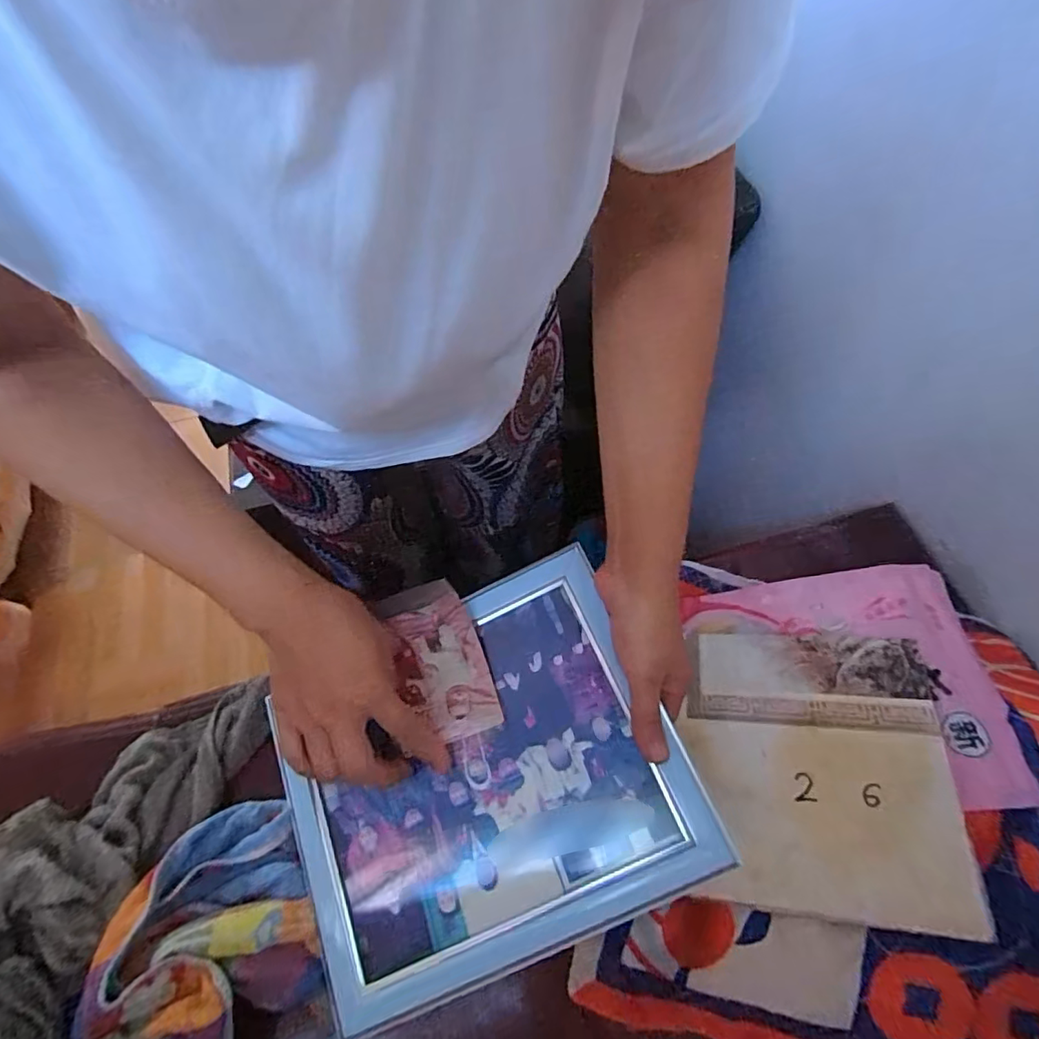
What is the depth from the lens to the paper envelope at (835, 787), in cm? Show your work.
Edge pixels: (691, 894), (987, 896)
Physical span parallel to the image plane ≈ 22.8 cm
Span in pixels = √((987 − 691)² + (896 − 894)²) = 296 px
Focal length ≈ 540 px
Distance = focal length × physical span / span in pixels = 540 × 22.8 / 296 = 41.6 cm
